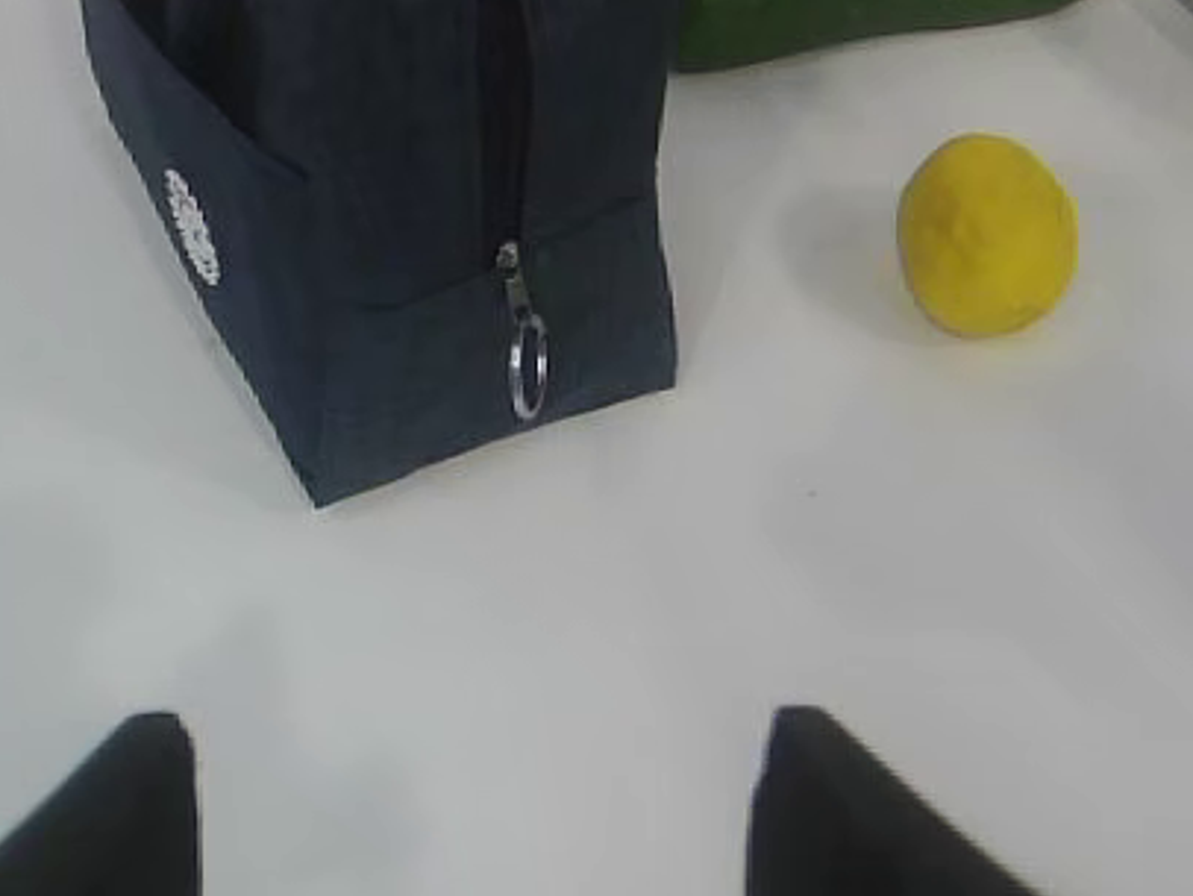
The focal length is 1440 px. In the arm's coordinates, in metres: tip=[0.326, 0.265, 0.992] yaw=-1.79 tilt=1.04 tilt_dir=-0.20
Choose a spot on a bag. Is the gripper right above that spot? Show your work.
Bag: at (389, 101)
Going straight down, the gripper lands: below the picture
Offset right in the picture ≈ -0.018 m
Offset up in the picture ≈ 0.197 m
Picture right, in the arm's axes = (cos(yaw), sin(yaw)) = (cos(-1.79), sin(-1.79)) = (-0.217, -0.976)
Picture up, in the arm's axes = (-sin(yaw), cos(yaw)) = (0.976, -0.217)
Move = offset right × picture right + offset up × picture up = -0.018 × (-0.217, -0.976) + 0.197 × (0.976, -0.217) = (0.196, -0.025) m
Goal = tip + move = (0.326, 0.265) + (0.196, -0.025) = (0.522, 0.240) m
Length of the move = √(0.196² + (-0.025)²) = 0.198 m
Lined up (within 0.02 m)? 0.198 ≥ 0.02, so no
